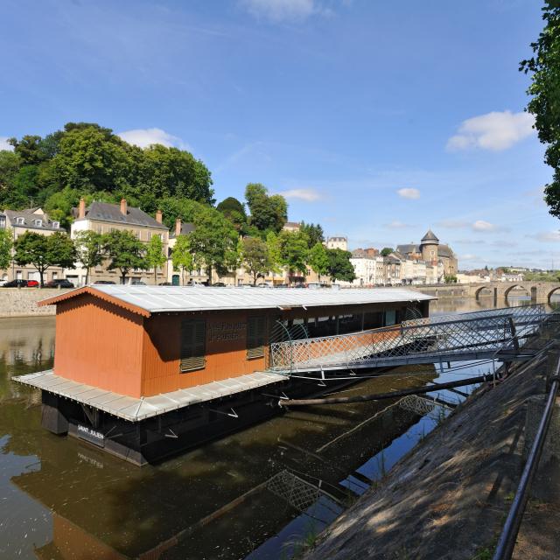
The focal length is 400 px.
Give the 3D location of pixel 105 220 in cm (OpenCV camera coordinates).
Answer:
(-2804, -963, 6444)

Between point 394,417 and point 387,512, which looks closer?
point 387,512

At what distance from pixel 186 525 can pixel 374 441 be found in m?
7.95

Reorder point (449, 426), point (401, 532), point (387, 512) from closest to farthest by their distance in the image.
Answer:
1. point (401, 532)
2. point (387, 512)
3. point (449, 426)

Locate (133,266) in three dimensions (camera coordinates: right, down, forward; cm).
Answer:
(-2134, -197, 5841)

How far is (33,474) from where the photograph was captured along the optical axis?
11.8 m

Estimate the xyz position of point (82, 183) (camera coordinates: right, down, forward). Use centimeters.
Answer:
(-3775, -1850, 7675)

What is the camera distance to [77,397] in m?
12.8

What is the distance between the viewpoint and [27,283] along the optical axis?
53812 millimetres

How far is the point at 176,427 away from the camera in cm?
1300

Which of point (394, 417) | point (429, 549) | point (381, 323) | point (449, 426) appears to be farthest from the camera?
point (381, 323)

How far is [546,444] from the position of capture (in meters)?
5.28

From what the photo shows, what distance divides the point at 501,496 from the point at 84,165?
278 ft

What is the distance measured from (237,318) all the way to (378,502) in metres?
9.17

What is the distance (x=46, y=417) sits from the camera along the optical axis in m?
14.7

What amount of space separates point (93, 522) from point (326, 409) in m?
10.6

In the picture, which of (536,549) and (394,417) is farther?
(394,417)

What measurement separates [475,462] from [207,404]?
9218 millimetres

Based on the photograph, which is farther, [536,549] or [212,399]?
[212,399]

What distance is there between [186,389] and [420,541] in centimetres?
1000

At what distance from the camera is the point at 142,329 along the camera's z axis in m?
12.6

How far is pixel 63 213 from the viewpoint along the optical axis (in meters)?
68.6

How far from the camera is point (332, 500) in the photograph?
10.9 metres
